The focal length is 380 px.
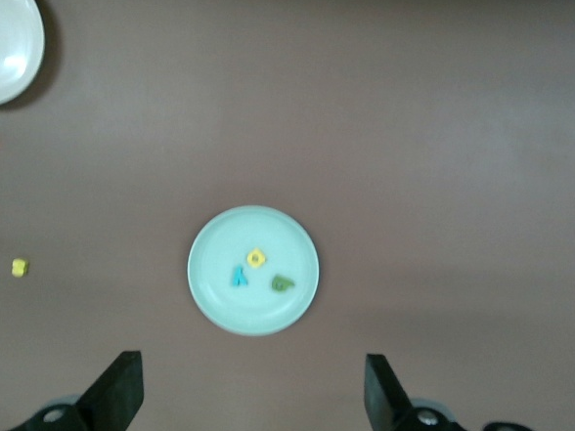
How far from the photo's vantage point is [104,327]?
1.978 feet

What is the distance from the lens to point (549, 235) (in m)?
0.59

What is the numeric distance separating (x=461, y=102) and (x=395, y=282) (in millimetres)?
290

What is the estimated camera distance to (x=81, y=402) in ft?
0.37

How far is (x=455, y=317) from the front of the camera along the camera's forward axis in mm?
601

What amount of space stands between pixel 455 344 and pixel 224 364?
0.38 m

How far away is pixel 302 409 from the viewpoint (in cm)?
61.8

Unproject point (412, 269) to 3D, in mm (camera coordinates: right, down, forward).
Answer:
(195, 85, 593)

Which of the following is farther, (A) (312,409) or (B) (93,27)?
(A) (312,409)

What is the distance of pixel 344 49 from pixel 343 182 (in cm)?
19.3

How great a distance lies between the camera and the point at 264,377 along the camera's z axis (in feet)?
2.01

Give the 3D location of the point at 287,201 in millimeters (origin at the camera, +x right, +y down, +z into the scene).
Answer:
(0, -21, 582)

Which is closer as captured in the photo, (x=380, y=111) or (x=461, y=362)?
(x=380, y=111)

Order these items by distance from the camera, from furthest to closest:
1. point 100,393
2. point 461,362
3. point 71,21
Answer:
point 461,362 > point 71,21 > point 100,393

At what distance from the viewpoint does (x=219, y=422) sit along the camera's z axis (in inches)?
24.45

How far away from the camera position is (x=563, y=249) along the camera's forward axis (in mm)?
590

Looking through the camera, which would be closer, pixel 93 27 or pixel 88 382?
pixel 93 27

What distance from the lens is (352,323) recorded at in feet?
1.98

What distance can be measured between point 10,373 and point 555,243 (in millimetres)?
906

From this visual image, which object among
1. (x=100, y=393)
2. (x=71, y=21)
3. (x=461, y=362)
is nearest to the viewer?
(x=100, y=393)

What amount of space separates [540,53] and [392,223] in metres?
0.33

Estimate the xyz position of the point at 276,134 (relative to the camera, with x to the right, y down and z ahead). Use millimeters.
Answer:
(-17, -121, 570)

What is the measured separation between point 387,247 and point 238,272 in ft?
0.77
